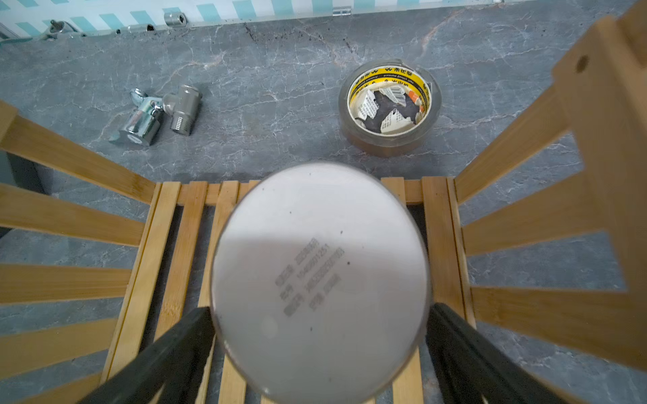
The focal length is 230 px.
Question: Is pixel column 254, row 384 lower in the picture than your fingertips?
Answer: yes

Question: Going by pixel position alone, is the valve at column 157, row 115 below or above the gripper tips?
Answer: above

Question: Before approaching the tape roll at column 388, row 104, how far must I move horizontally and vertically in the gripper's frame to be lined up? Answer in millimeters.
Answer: right 71 millimeters; up 61 millimeters

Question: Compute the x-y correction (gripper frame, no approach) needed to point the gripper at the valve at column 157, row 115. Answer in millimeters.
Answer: left 199 millimeters; up 46 millimeters

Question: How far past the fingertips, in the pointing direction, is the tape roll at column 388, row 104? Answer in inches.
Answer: 7.5 inches

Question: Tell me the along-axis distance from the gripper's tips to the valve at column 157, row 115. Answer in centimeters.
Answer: 22.3 centimeters

